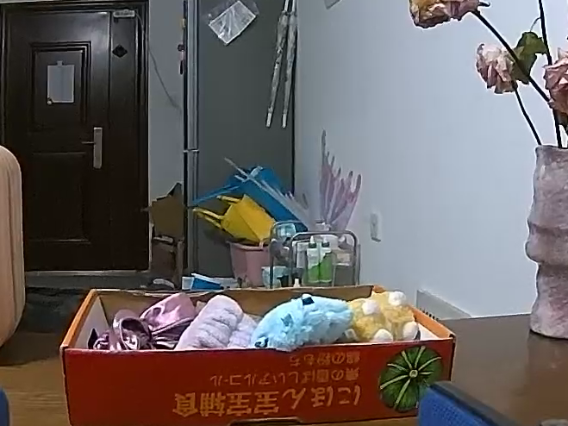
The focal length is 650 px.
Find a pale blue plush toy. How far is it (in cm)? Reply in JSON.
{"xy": [307, 321], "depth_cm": 49.5}
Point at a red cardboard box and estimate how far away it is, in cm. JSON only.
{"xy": [350, 379], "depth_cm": 51.4}
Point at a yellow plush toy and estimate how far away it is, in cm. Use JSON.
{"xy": [383, 316], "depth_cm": 56.7}
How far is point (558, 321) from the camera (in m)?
0.724
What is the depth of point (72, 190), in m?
4.966
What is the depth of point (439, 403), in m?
0.129
